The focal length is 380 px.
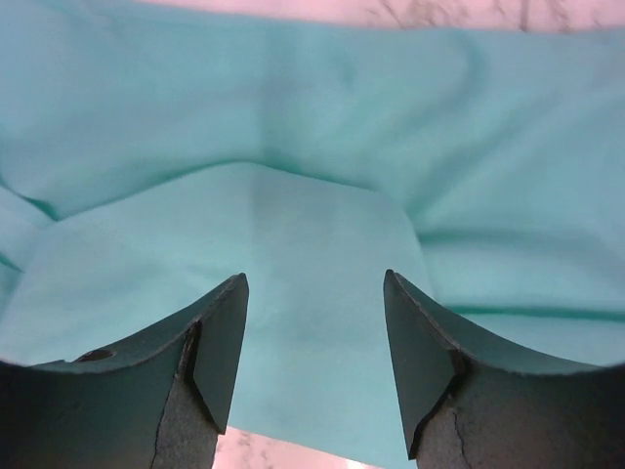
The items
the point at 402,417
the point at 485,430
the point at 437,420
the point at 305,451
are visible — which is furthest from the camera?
the point at 305,451

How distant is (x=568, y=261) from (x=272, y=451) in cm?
23.7

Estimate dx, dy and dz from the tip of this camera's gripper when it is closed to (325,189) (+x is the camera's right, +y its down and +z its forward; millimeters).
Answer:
(6, -46, 76)

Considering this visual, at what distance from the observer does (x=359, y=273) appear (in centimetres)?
23.8

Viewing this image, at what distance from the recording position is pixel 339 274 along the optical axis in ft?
0.78

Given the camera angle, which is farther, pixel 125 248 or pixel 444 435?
pixel 125 248

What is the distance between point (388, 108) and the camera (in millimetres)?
220

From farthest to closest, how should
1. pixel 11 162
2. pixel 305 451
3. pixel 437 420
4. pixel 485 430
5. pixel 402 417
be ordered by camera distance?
pixel 305 451
pixel 11 162
pixel 402 417
pixel 437 420
pixel 485 430

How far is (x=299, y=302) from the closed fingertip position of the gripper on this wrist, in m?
0.09

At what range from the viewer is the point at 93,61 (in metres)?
0.20

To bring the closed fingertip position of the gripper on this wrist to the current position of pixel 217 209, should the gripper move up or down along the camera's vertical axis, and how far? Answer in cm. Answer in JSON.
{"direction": "up", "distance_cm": 3.4}

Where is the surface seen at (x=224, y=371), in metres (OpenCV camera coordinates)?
(-0.028, 0.041, 0.114)

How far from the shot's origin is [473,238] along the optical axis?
0.24 meters

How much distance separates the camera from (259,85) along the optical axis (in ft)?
0.69

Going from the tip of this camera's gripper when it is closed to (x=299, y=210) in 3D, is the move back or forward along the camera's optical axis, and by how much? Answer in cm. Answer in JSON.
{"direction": "forward", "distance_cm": 7.7}

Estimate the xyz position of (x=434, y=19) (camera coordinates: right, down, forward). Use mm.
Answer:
(65, -122, 212)

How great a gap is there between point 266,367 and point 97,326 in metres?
0.11

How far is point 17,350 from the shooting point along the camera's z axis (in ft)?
0.75

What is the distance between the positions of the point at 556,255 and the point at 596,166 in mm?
61

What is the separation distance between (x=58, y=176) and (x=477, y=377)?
0.760 ft

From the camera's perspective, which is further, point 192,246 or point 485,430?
point 192,246

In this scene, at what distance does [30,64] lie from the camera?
0.20 meters

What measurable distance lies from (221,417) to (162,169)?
149 millimetres

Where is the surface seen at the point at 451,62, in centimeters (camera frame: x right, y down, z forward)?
(7.7, -10.0, 21.8)

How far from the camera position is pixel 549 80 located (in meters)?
0.23

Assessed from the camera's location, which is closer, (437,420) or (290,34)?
(437,420)

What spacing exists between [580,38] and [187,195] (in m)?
0.25
